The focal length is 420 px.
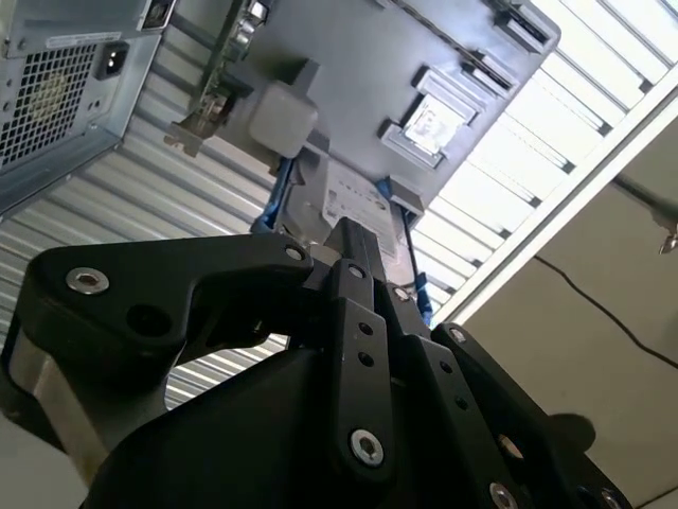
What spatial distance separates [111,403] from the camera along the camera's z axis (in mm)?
65

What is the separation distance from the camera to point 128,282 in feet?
0.243

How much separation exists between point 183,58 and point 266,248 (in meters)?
0.279

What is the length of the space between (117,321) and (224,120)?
9.38 inches

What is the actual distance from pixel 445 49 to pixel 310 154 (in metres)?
0.126

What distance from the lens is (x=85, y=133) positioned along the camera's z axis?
30.7cm

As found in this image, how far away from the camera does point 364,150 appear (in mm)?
348

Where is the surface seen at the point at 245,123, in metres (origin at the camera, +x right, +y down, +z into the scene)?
(-0.076, -0.106, 0.340)

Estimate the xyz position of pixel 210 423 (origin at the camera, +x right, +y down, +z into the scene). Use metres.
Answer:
(-0.019, 0.025, 0.062)

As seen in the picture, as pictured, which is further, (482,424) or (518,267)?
(518,267)

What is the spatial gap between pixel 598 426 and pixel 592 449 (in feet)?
0.519

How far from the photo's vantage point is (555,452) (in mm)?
83

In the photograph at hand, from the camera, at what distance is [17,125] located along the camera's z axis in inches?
8.77

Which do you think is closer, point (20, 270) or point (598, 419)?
point (20, 270)

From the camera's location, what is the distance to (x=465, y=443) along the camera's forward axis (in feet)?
0.231

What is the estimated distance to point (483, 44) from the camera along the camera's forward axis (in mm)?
304

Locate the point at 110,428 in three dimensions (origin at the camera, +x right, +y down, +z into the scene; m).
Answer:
(-0.034, 0.026, 0.062)

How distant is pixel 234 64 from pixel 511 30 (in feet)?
0.656

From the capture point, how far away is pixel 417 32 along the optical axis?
0.989 ft

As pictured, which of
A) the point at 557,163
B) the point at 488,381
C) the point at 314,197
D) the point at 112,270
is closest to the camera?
the point at 112,270

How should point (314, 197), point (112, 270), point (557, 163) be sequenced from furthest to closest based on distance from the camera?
point (557, 163), point (314, 197), point (112, 270)

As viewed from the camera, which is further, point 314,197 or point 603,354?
point 603,354

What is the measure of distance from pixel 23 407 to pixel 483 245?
0.389 m
